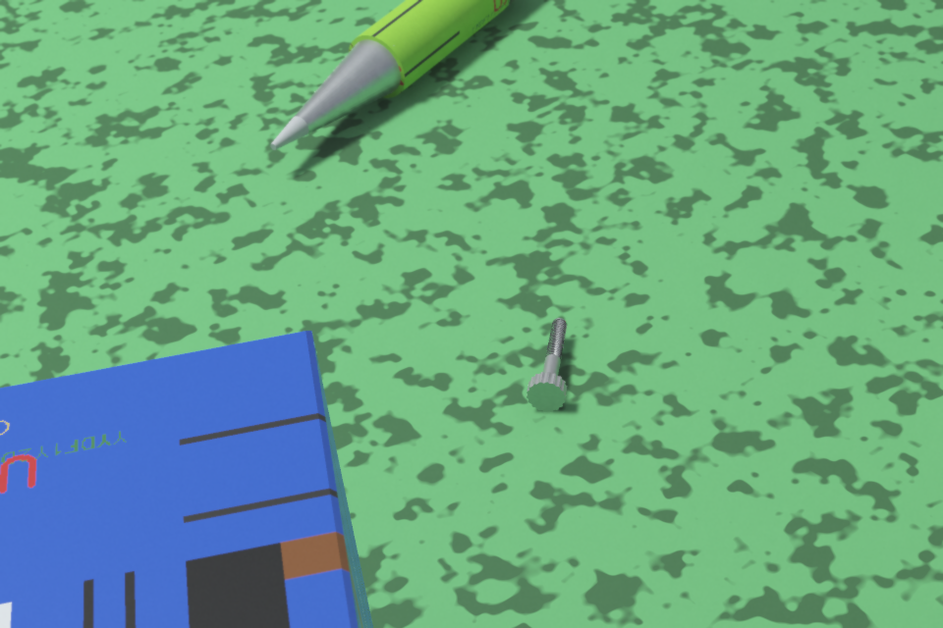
The distance from the camera to point (933, 10) is 16.7 in.
The distance between the lens and point (328, 447) is 8.6 in.
Along the optical axis, the bolt seen at (548, 381) is offset behind point (11, 585) by 4.6 in.
The vector from point (880, 241) to the bolt seen at (548, 381) has a length of 3.2 in.
Looking at point (587, 281) and point (99, 510), the one further back is point (587, 281).
Point (933, 10) and point (11, 585) sit about 11.6 in from each other.
The range from the camera to point (880, 241) is 13.9 in.
By my estimate, point (162, 344) is 13.9 in from the camera.
